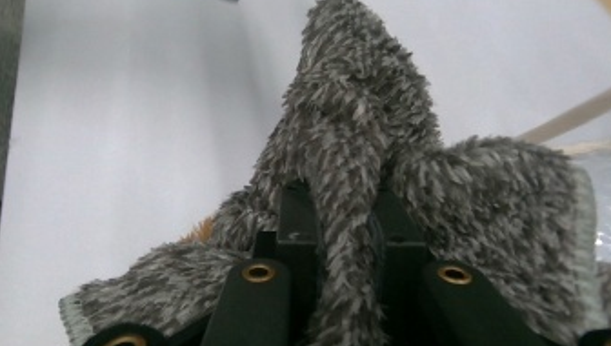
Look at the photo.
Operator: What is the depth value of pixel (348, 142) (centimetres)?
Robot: Pixel (348, 142) sits about 9.5 cm away.
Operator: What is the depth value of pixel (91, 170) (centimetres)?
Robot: Pixel (91, 170) sits about 22.3 cm away.
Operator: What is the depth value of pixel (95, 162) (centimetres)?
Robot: Pixel (95, 162) sits about 22.5 cm away.
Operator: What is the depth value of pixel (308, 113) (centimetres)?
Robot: Pixel (308, 113) sits about 10.3 cm away.
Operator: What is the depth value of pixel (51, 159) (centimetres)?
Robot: Pixel (51, 159) sits about 22.2 cm away.
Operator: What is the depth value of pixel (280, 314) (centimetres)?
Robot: Pixel (280, 314) sits about 6.0 cm away.
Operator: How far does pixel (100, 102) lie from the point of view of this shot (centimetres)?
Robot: Its depth is about 24.7 cm.
